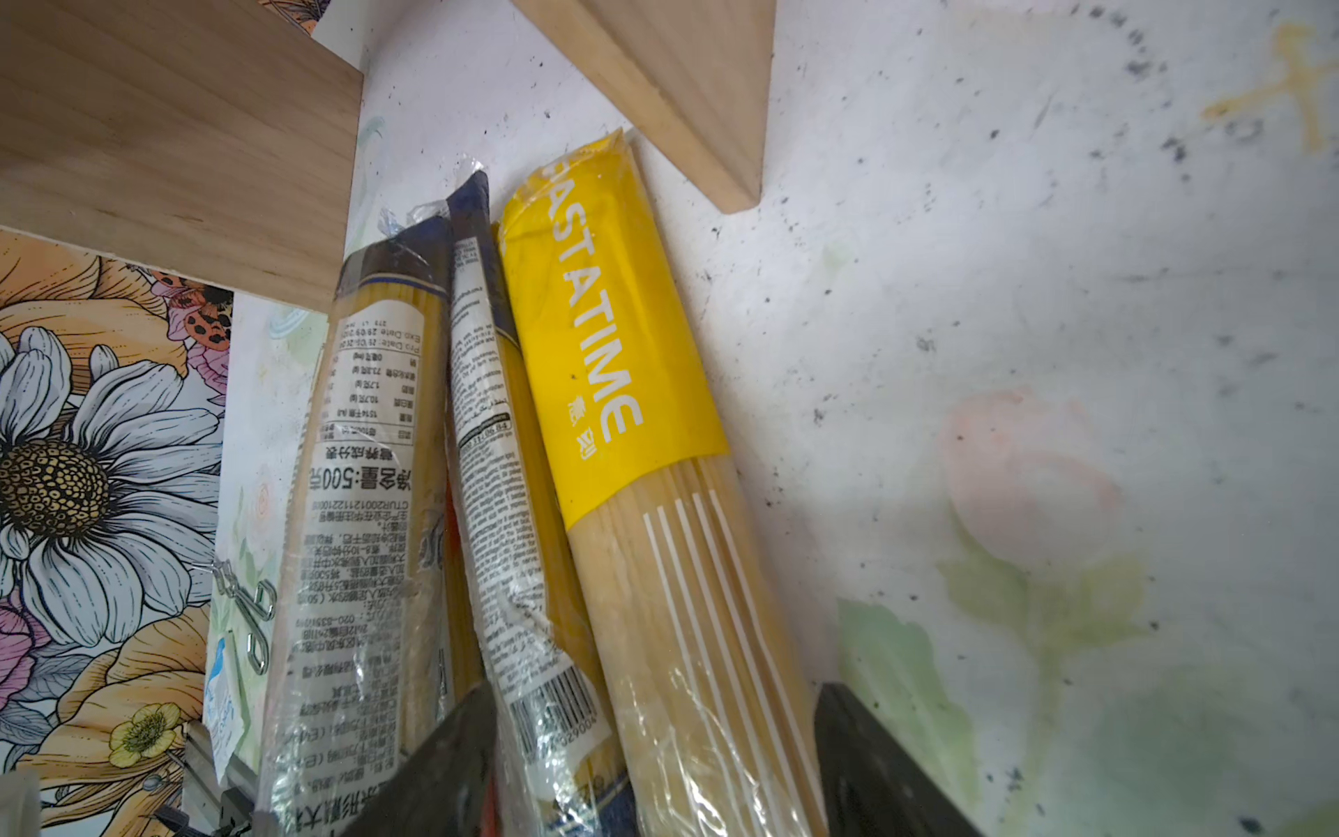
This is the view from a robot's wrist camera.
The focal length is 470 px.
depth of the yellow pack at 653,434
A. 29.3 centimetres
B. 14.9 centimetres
B
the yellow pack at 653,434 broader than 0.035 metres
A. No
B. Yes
B
